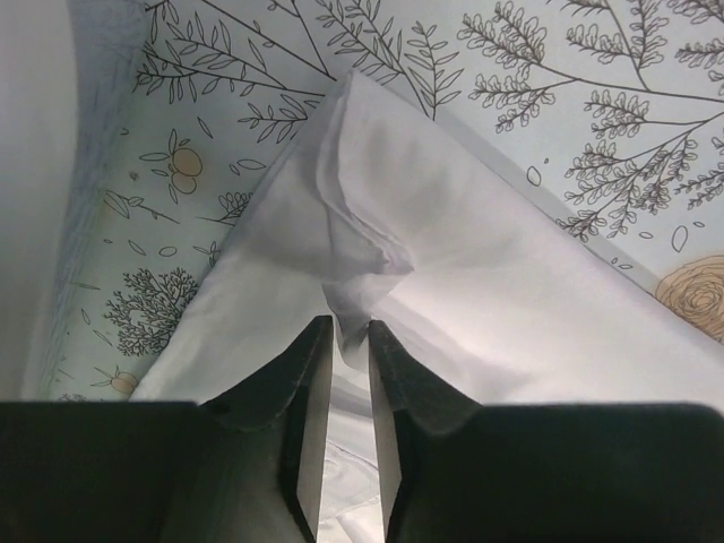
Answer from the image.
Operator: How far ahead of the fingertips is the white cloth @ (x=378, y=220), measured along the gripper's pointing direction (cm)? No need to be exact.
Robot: 3 centimeters.
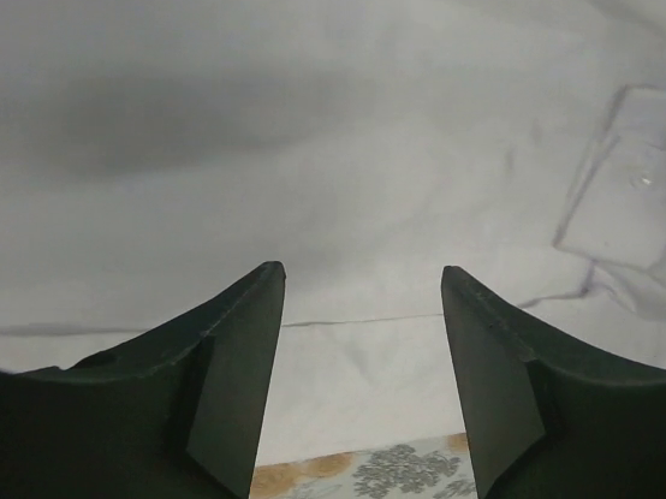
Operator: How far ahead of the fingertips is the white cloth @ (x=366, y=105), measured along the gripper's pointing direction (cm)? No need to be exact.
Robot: 8 centimeters.
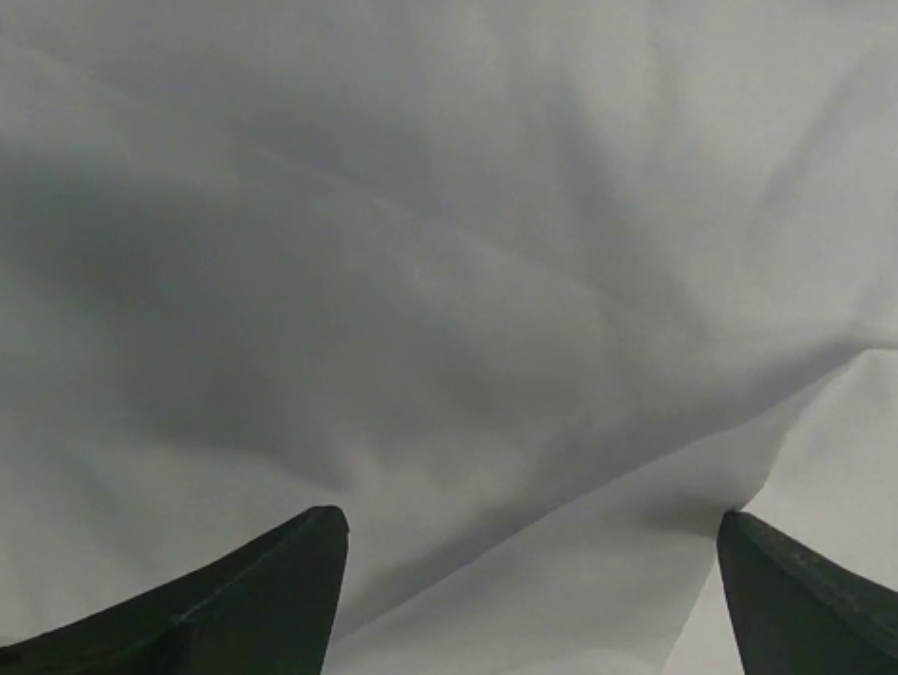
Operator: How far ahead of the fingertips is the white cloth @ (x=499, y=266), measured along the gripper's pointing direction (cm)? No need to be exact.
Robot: 3 centimeters.
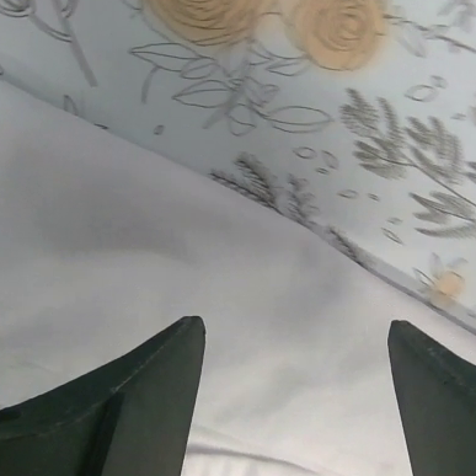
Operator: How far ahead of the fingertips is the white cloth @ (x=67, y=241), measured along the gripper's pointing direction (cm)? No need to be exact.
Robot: 3 centimeters.
